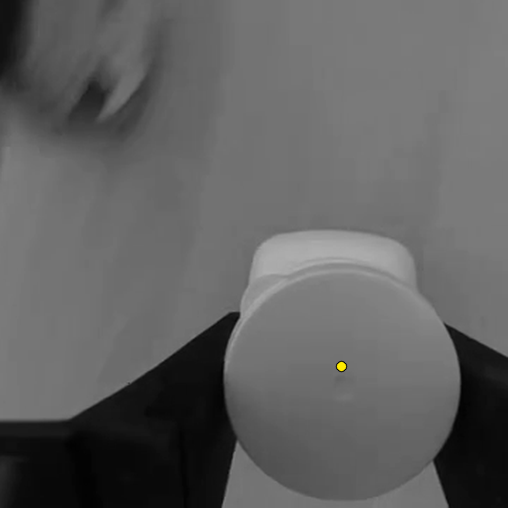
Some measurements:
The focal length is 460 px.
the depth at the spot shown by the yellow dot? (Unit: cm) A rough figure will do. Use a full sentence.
The camera sees the spot shown by the yellow dot at a depth of 8cm.

